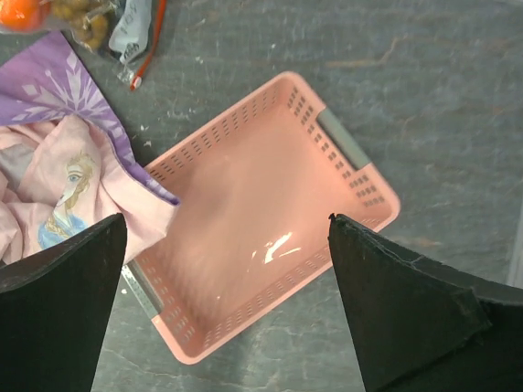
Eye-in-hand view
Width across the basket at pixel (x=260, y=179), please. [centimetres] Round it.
21 centimeters
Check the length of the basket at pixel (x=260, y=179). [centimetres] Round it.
30 centimeters
